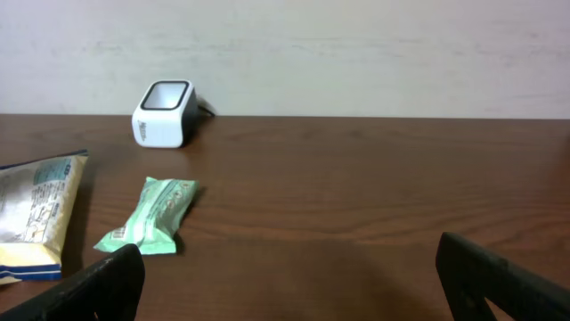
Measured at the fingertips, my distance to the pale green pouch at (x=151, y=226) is 0.23 m.
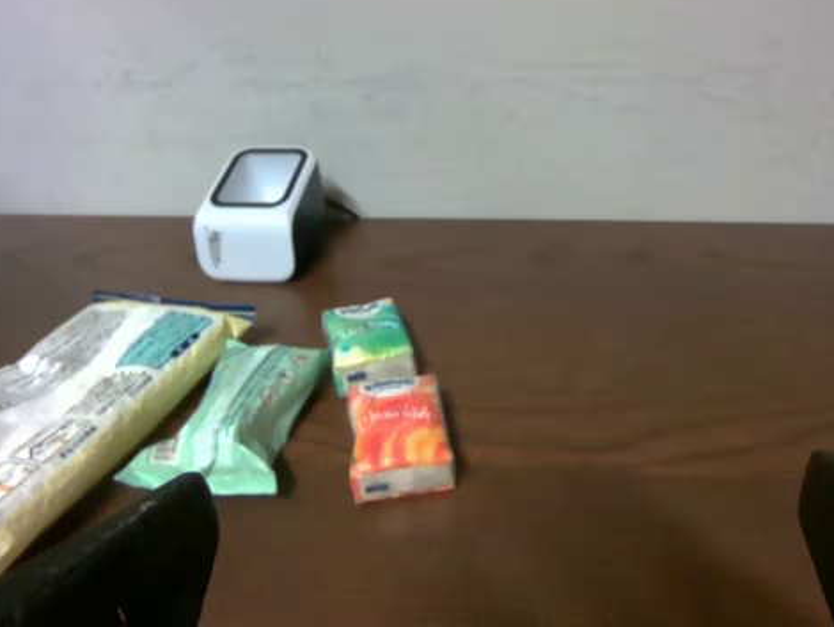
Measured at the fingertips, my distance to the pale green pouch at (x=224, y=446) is 0.24 m.
